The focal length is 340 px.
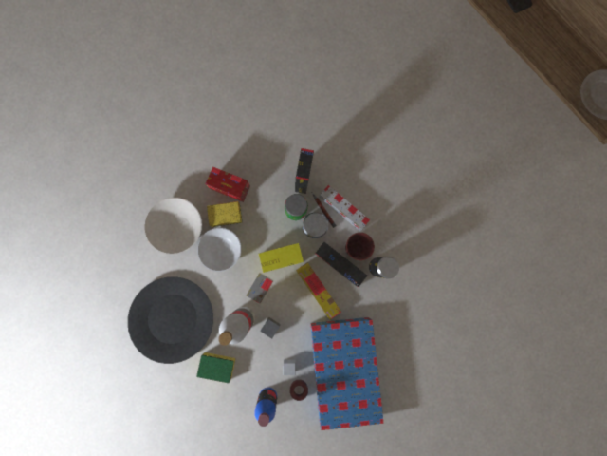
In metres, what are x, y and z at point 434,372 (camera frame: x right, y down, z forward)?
(0.426, 0.469, 1.089)

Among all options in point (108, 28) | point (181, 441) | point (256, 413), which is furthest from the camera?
point (108, 28)

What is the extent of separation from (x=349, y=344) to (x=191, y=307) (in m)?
0.517

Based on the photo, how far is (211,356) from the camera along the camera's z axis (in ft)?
3.401

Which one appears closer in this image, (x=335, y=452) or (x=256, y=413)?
(x=256, y=413)

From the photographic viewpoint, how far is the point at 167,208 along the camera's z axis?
109.2 centimetres

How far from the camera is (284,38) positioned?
1198 mm

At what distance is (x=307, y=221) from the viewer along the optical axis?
1.093 meters

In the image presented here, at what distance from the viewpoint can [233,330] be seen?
0.842 m

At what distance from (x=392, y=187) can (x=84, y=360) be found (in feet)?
3.745

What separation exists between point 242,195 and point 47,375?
0.827 m

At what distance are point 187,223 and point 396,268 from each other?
26.98 inches

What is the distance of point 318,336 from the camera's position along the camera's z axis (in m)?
1.034

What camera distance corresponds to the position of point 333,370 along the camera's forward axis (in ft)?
3.363

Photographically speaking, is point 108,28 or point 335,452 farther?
point 108,28

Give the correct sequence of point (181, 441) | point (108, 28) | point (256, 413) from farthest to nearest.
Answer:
point (108, 28)
point (181, 441)
point (256, 413)

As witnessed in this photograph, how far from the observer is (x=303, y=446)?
3.447 feet

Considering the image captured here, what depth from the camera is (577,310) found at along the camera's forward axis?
1127 millimetres

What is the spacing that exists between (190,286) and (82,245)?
0.382 meters

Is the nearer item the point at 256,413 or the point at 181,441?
the point at 256,413

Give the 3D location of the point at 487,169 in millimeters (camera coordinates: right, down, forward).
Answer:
(640, -203, 1170)

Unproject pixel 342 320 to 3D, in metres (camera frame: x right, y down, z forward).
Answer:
(0.127, 0.297, 1.079)

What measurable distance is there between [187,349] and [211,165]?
0.600m
